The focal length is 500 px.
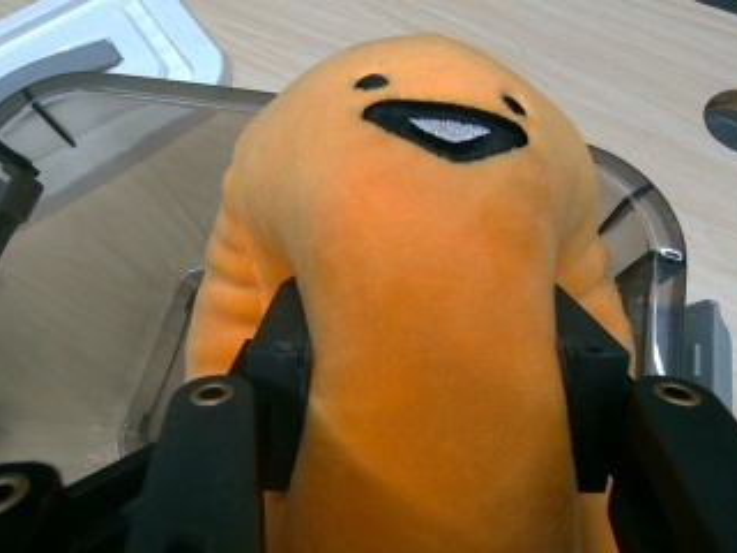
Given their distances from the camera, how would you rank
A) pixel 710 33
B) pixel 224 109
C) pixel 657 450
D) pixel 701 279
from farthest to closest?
pixel 710 33 → pixel 701 279 → pixel 224 109 → pixel 657 450

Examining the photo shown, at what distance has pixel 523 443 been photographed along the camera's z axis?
0.072 meters

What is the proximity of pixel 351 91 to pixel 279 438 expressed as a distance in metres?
0.059

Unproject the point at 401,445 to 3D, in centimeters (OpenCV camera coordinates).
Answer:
(0.5, 2.4, 7.2)

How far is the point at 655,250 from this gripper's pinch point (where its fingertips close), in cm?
7.7

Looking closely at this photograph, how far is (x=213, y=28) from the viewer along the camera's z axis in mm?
366

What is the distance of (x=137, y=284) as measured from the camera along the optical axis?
0.908 feet

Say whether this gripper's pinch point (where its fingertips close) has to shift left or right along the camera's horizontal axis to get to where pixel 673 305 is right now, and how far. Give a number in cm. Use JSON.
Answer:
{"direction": "right", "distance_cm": 7.3}

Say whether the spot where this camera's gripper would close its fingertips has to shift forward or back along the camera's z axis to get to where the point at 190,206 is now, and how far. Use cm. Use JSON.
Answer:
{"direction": "forward", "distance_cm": 13.4}

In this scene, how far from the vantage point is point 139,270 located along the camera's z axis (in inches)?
10.64

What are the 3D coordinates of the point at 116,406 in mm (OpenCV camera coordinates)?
(-135, 70, 267)

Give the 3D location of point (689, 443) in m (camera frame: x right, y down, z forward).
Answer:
(0.039, 0.020, 0.060)

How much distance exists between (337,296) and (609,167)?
110 mm

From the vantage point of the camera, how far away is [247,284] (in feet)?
0.380

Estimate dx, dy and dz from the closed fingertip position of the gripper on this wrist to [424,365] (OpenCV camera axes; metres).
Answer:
(-0.001, 0.004, -0.040)

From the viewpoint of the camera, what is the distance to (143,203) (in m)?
0.235

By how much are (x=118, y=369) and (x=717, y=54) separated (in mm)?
420

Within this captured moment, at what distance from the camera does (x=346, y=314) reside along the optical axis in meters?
0.075

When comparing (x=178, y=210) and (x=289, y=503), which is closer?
(x=289, y=503)

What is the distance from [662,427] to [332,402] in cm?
4.4

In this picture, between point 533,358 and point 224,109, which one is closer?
point 533,358

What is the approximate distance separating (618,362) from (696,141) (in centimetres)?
29.4

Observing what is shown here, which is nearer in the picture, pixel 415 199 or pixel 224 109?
pixel 415 199

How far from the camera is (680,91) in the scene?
1.038 feet

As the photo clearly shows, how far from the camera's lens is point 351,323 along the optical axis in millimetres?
75

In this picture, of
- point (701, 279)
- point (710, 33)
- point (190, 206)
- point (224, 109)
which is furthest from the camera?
point (710, 33)
